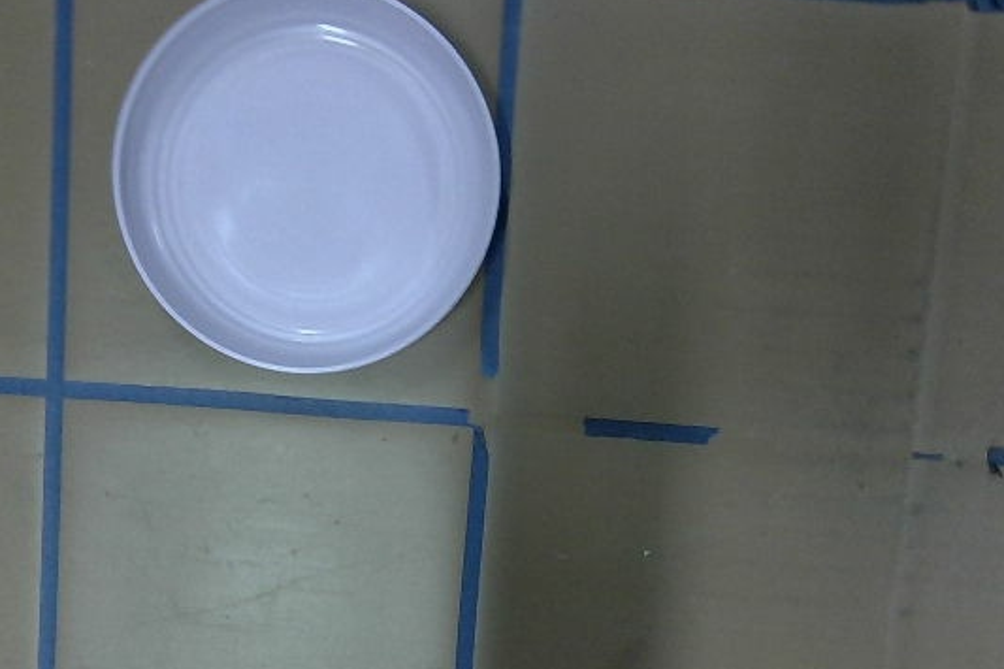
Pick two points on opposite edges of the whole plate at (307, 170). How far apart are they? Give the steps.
Physical size: about 20.2 cm
Opposite edges: (112, 174), (500, 174)
Apparent size = 500 - 112 = 388 px
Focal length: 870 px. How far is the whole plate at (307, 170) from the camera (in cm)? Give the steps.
Distance = focal length * physical size / apparent size = 870 * 20.2 / 388 = 45.3 cm
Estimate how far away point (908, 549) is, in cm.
48.9
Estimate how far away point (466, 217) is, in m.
0.459
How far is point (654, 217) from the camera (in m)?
0.472
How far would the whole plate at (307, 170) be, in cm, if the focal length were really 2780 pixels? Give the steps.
Distance = focal length * physical size / apparent size = 2780 * 20.2 / 388 = 144.7 cm
